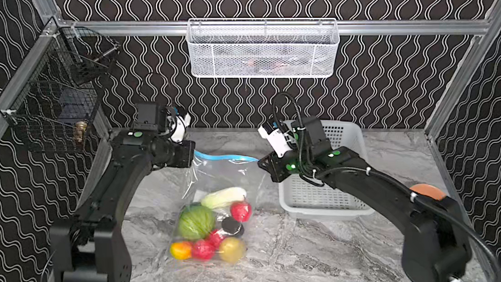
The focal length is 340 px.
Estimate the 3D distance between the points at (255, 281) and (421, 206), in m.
0.504
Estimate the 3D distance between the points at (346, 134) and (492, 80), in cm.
41.9
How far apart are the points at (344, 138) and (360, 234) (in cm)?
33.2
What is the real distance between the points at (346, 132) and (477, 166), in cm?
39.2
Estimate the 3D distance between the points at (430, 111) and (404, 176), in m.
0.281
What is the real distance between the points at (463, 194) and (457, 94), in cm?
32.3
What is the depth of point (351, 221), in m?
1.001
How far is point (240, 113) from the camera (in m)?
1.225
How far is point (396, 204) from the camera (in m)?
0.561
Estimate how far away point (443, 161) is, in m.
1.203
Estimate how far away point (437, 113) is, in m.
1.189
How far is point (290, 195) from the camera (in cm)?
105.4
